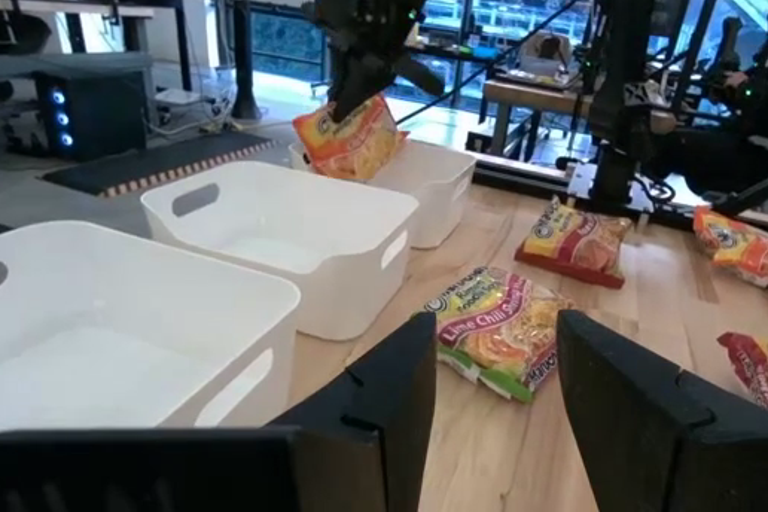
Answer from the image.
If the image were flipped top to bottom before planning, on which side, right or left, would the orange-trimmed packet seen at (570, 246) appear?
right
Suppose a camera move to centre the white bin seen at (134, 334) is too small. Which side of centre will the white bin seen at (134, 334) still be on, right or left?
left
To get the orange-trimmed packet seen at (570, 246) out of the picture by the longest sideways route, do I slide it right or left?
left
